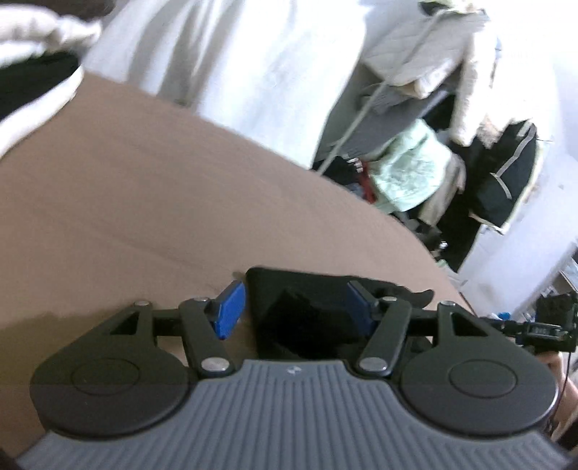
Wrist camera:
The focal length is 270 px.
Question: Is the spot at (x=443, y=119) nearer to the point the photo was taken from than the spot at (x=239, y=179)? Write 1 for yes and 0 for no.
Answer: 0

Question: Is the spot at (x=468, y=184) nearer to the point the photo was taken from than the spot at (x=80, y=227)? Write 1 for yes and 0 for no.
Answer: 0

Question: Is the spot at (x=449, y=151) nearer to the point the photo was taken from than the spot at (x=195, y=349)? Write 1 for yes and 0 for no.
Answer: 0

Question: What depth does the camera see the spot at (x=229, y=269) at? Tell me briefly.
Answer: 25.5 centimeters, roughly.

